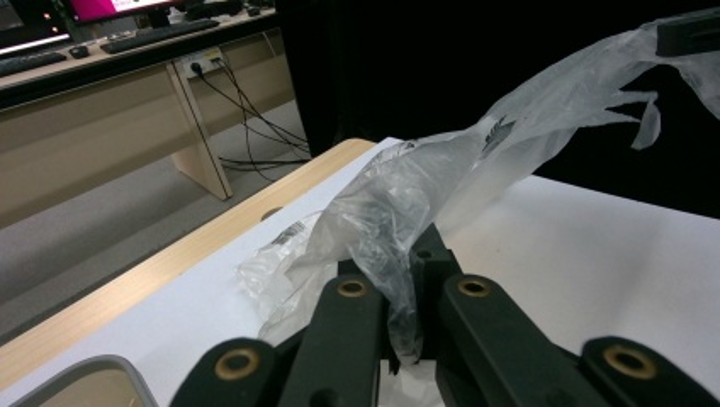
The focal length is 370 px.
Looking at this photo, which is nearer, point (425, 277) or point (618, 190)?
point (425, 277)

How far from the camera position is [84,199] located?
2065 millimetres

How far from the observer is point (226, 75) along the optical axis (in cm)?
160.4

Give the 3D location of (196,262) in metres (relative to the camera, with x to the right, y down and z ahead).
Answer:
(-0.216, 0.077, 0.486)

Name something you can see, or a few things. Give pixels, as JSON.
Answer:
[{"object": "bag", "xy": [399, 212]}]

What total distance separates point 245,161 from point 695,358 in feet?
6.829

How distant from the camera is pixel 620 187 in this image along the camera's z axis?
3.340 feet

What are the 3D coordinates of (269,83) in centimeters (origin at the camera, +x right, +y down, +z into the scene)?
(-43.4, -57.5, 176.1)

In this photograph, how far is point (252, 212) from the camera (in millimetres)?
567

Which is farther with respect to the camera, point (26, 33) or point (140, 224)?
point (140, 224)

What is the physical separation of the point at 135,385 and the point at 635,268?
43.3cm

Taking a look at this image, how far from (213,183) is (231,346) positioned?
6.366 ft

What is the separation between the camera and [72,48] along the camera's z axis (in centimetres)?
139.8

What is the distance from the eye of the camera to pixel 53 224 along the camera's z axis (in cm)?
188.7

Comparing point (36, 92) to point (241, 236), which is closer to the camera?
point (241, 236)

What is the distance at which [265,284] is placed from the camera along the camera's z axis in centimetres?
39.6

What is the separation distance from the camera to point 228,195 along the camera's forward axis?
6.119 ft

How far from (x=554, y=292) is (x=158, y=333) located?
39.0 centimetres
